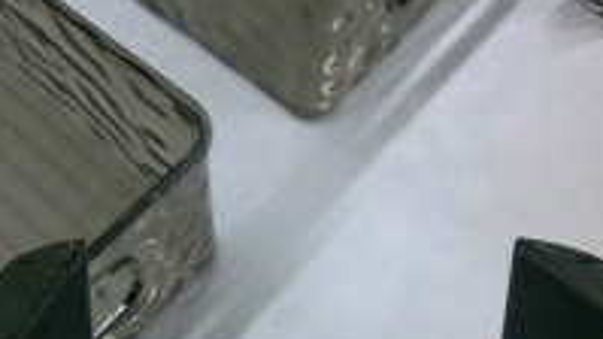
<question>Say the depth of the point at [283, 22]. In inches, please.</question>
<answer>roughly 8.2 in</answer>
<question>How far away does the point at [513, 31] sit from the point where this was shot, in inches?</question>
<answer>roughly 10.7 in</answer>
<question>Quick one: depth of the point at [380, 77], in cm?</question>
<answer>roughly 25.9 cm</answer>
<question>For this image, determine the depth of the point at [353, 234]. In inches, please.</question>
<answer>roughly 9.0 in</answer>
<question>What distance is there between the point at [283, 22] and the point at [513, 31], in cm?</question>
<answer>roughly 10.9 cm</answer>
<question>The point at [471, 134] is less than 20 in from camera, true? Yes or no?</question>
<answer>yes</answer>
